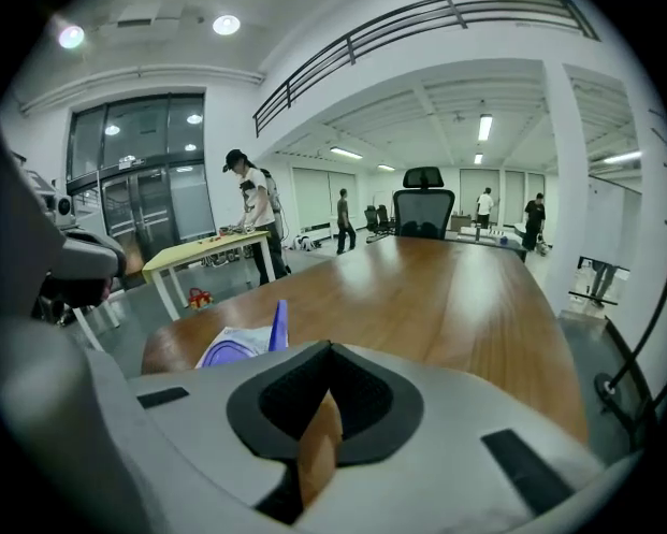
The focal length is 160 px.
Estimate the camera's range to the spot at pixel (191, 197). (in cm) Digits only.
293.4
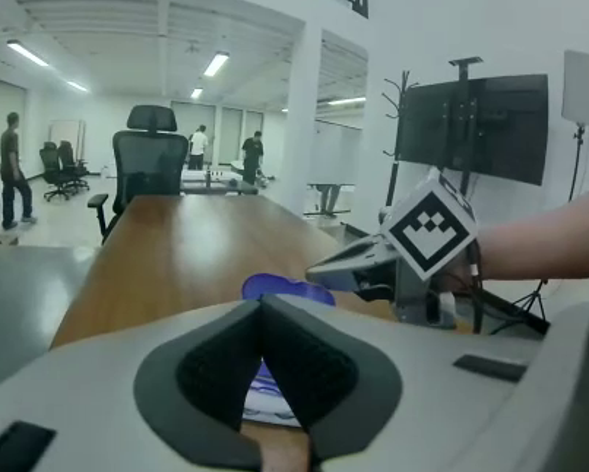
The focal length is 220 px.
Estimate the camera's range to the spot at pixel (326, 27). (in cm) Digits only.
171.0
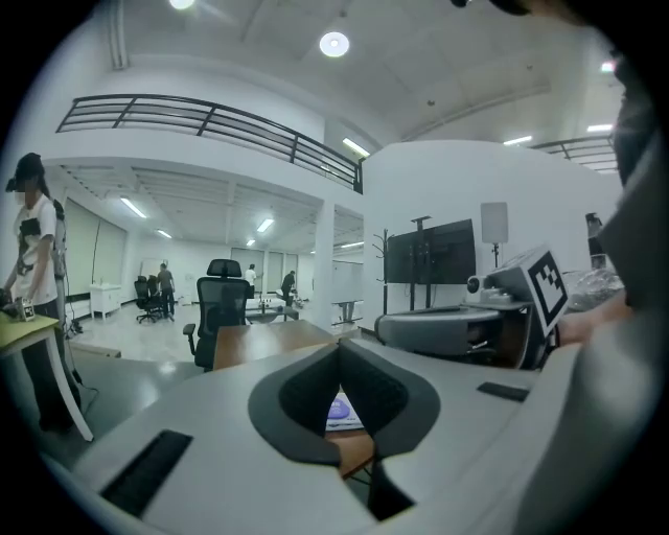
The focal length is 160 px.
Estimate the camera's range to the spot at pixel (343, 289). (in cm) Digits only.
329.0
